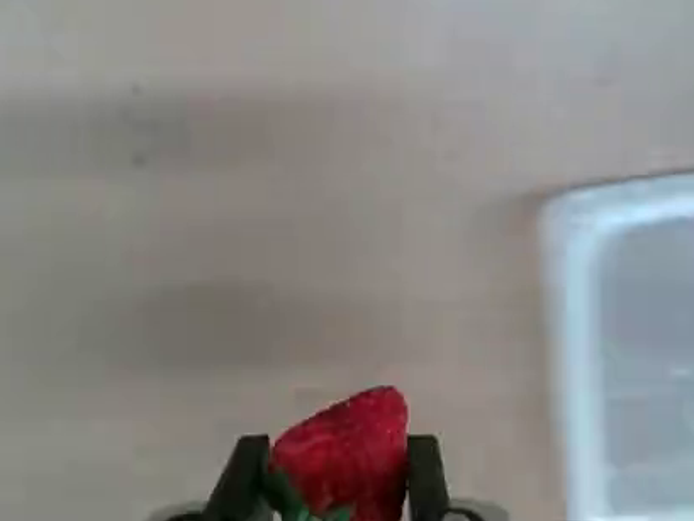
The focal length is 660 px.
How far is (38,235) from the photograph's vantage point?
0.294 meters

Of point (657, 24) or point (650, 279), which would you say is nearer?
point (657, 24)

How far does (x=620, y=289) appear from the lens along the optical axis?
288 millimetres

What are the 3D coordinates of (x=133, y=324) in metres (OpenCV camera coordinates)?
(-0.097, 0.029, 0.305)

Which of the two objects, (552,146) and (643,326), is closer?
(552,146)

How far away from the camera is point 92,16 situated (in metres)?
0.264

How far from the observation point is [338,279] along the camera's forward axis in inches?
11.55

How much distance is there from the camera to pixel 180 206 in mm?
286

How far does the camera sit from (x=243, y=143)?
0.277 meters

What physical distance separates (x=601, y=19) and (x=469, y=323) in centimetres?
14.0

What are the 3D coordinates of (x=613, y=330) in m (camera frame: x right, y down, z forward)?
(0.121, 0.032, 0.294)

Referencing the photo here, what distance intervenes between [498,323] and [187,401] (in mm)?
149

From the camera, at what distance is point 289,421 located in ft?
1.039

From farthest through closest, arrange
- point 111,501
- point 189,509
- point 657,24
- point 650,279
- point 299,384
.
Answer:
point 111,501
point 299,384
point 650,279
point 657,24
point 189,509

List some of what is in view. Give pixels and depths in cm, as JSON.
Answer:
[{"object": "strawberry", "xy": [343, 464], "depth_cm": 13.8}]

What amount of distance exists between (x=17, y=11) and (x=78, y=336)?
142 millimetres

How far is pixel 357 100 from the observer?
26.9 centimetres

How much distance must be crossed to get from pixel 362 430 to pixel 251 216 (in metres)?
0.158
